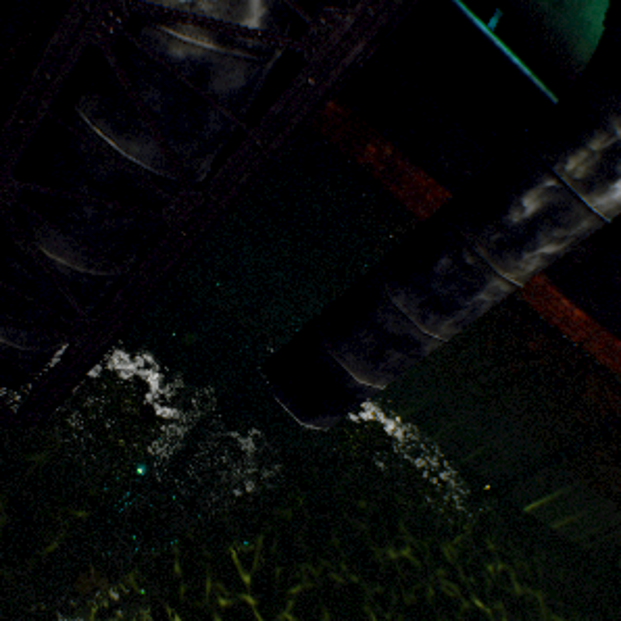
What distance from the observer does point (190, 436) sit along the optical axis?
4768mm

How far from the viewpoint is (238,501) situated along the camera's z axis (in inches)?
371

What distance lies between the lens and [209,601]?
26.6 ft

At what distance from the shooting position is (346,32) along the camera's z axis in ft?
6.29

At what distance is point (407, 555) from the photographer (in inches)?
448

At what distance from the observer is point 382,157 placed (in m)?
9.24

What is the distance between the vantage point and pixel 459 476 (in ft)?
42.2
